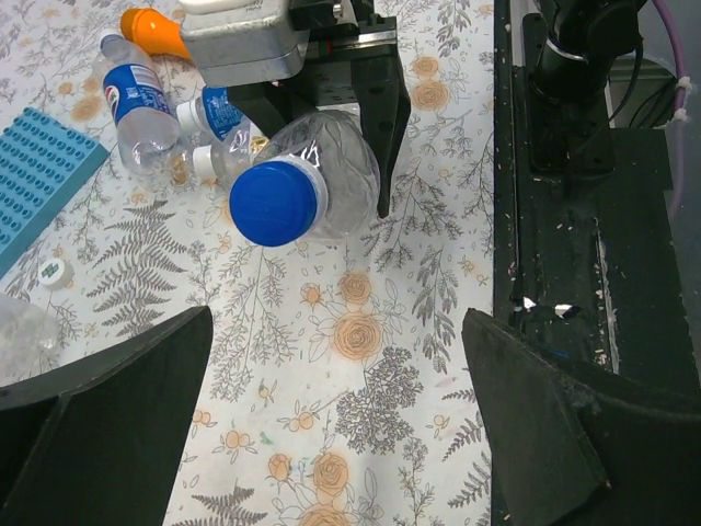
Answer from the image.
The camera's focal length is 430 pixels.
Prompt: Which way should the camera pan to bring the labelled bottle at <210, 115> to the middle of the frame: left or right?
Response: left

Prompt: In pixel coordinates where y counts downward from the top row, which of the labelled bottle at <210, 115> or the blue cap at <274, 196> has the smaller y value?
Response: the labelled bottle

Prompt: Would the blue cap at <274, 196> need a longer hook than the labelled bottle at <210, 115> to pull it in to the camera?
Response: no

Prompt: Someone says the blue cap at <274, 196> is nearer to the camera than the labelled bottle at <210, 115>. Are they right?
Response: yes

